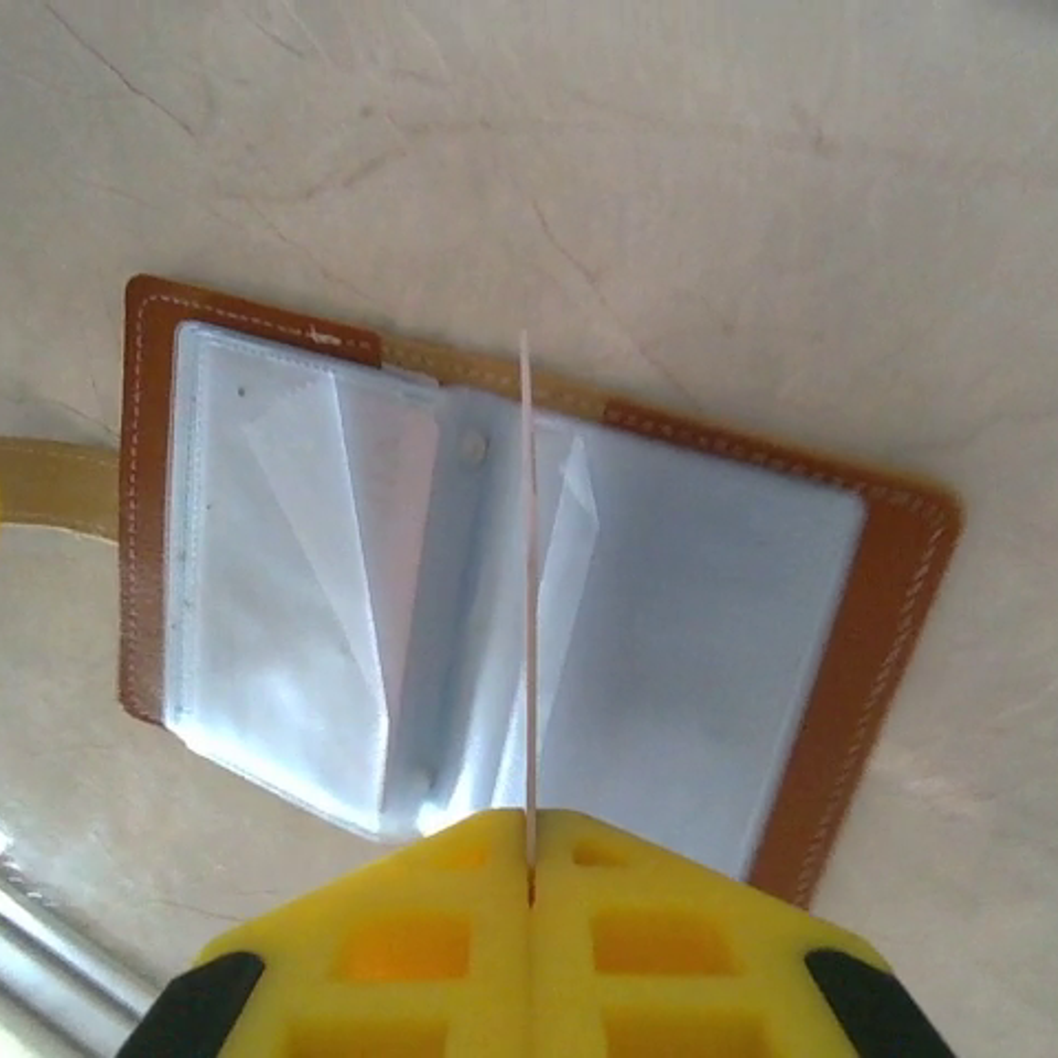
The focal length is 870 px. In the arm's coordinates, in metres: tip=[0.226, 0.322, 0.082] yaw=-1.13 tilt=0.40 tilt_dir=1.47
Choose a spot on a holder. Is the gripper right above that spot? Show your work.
Holder: pixel (858, 662)
Spot straight below the gripper: (647, 654)
Offset right in the picture ~ 0.034 m
Offset up in the picture ~ -0.001 m
Picture right, in the arm's axes = (cos(yaw), sin(yaw)) = (cos(-1.13), sin(-1.13)) = (0.427, -0.904)
Picture up, in the arm's axes = (-sin(yaw), cos(yaw)) = (0.904, 0.427)
Move = offset right * picture right + offset up * picture up = 0.034 * (0.427, -0.904) + (-0.001) * (0.904, 0.427) = (0.014, -0.031) m
Goal = tip + move = (0.226, 0.322) + (0.014, -0.031) = (0.240, 0.291) m
Distance to move = sqrt(0.014**2 + (-0.031)**2) = 0.034 m
Lined up (within 0.02 m)? 0.034 >= 0.02, so no
